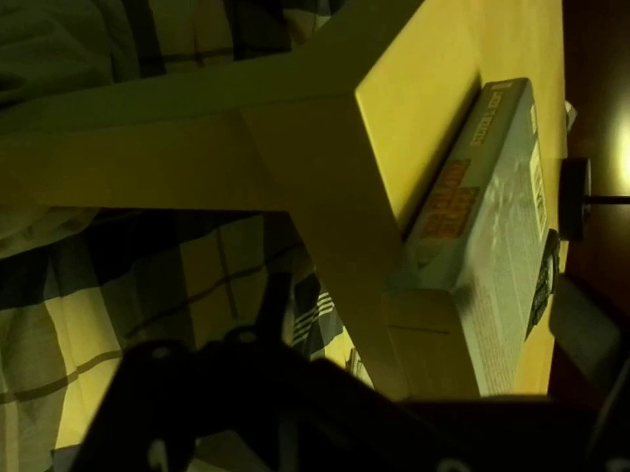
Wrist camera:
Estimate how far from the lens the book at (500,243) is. 20.3 cm
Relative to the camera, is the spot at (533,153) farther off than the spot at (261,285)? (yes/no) no
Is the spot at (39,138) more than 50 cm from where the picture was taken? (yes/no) no
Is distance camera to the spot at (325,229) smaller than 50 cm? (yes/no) yes
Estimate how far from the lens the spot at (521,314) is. 24.2 cm
